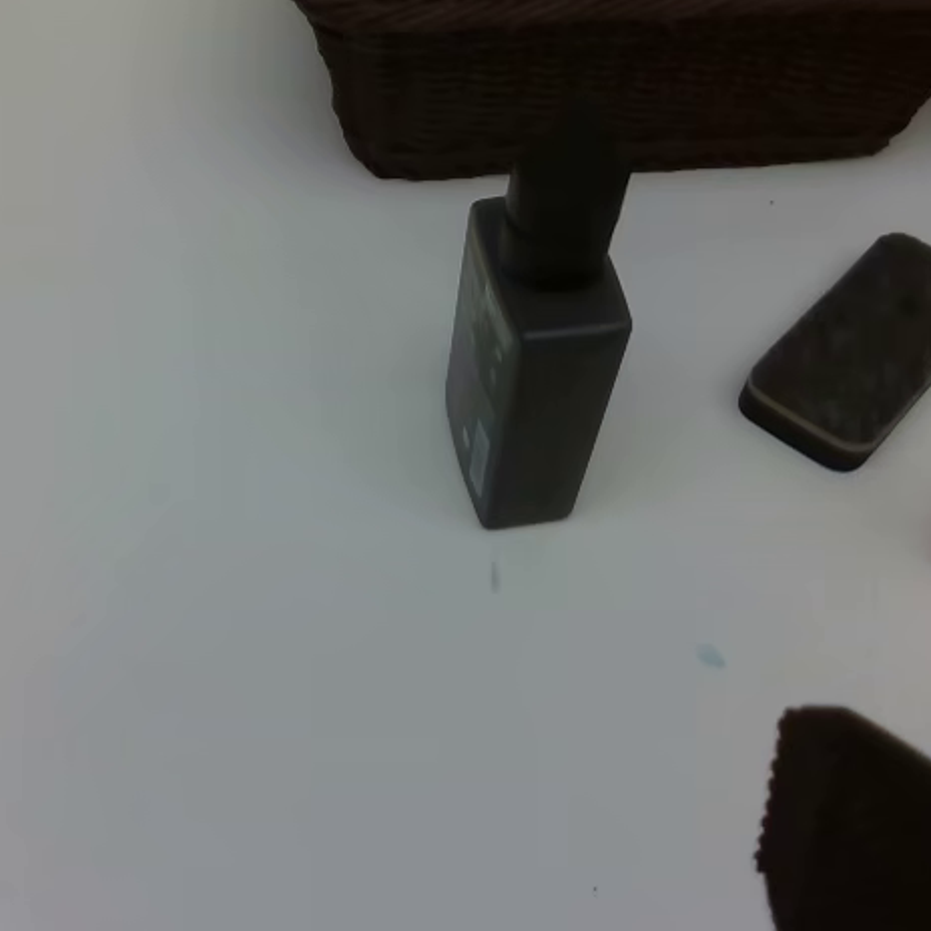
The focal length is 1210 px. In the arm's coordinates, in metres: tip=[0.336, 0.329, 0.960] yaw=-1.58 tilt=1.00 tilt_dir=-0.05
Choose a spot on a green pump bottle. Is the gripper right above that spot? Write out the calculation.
Green pump bottle: pixel (536, 360)
Where the gripper would land: below the image
Offset right in the image ≈ 0.067 m
Offset up in the image ≈ 0.170 m
Image right, in the arm's axes = (cos(yaw), sin(yaw)) = (cos(-1.58), sin(-1.58)) = (-0.009, -1.000)
Image up, in the arm's axes = (-sin(yaw), cos(yaw)) = (1.000, -0.009)
Move = offset right * image right + offset up * image up = 0.067 * (-0.009, -1.000) + 0.170 * (1.000, -0.009) = (0.169, -0.069) m
Goal = tip + move = (0.336, 0.329) + (0.169, -0.069) = (0.505, 0.260) m
Distance to move = sqrt(0.169^2 + (-0.069)^2) = 0.183 m
Lined up (within 0.02 m)? 0.183 >= 0.02, so no
